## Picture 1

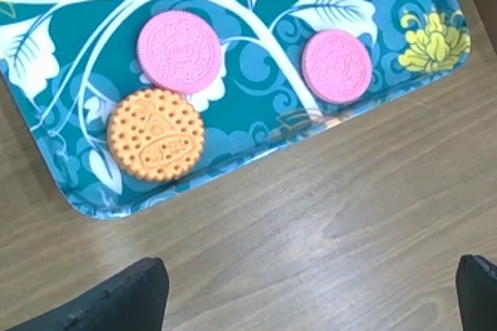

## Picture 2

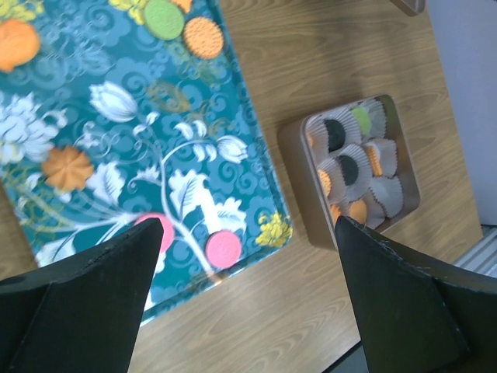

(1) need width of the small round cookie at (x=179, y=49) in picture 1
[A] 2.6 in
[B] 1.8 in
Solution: B
